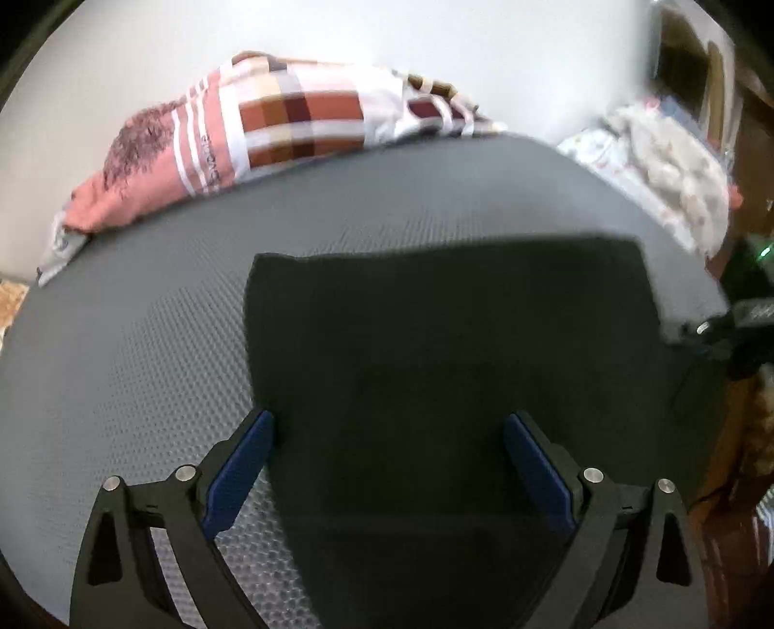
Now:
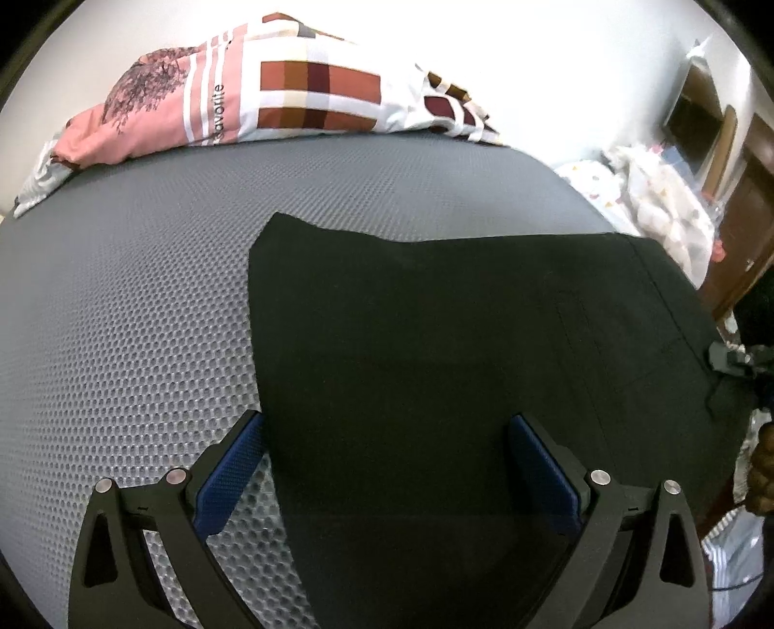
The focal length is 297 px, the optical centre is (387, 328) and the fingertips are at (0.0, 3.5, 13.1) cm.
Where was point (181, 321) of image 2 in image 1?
[195, 366]
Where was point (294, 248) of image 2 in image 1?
[281, 281]
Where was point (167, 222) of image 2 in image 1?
[178, 273]
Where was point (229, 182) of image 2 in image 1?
[232, 227]
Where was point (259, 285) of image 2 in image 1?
[254, 323]
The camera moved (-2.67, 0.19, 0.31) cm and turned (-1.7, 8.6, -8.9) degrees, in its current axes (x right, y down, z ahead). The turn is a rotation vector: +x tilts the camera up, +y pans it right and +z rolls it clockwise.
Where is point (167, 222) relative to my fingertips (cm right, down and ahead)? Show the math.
Same point in image 1: (178, 273)
Lens distortion: too large to triangulate
Estimated depth ≈ 18.8 cm
Right of the camera ≈ -18.6 cm
Down from the camera ≈ -8.9 cm
Offset = (right, down, depth) − fingertips = (-18.6, -8.9, 18.8) − (0.0, 3.5, 13.1) = (-18.6, -12.4, 5.7) cm
Between the fingers? no
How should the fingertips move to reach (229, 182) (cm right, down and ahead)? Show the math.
Same point in image 1: (232, 227)
Lens distortion: too large to triangulate
Estimated depth ≈ 23.6 cm
Right of the camera ≈ -15.5 cm
Down from the camera ≈ -14.3 cm
Offset = (right, down, depth) − fingertips = (-15.5, -14.3, 23.6) − (0.0, 3.5, 13.1) = (-15.5, -17.8, 10.5) cm
Between the fingers? no
